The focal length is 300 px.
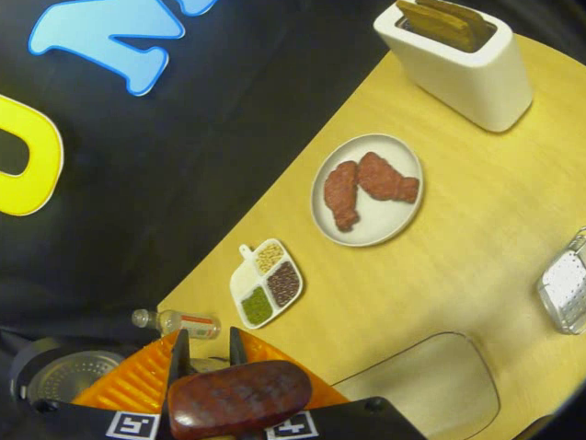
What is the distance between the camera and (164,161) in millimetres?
582

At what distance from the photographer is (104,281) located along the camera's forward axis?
0.675 meters

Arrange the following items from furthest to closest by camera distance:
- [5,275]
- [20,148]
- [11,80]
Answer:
[5,275] → [20,148] → [11,80]

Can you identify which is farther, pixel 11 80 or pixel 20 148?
pixel 20 148

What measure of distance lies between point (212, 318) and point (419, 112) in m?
0.626

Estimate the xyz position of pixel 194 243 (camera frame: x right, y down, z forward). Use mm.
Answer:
(-253, 71, 735)

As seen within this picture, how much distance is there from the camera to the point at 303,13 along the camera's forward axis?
1.665 ft

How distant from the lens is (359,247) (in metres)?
0.477

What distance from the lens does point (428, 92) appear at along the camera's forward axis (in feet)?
1.560

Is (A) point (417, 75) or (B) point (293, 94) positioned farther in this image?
(B) point (293, 94)

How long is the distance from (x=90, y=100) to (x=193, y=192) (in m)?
0.333

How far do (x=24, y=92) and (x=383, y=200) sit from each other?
0.716 meters

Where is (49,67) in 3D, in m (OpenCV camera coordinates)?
(-0.446, -0.345, 0.353)

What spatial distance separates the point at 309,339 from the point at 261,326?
0.114 m

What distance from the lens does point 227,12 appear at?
0.448 m

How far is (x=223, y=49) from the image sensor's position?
49.3cm

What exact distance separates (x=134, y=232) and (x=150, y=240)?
0.049 meters

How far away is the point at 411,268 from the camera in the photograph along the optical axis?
40.4cm

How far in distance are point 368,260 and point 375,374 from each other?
196 mm

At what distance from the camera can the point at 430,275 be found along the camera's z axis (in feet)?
1.248

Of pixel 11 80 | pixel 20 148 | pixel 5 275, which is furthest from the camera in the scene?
pixel 5 275

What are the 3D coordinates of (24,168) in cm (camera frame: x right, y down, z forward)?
(-56.2, -12.5, 43.0)

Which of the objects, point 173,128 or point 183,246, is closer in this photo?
point 173,128
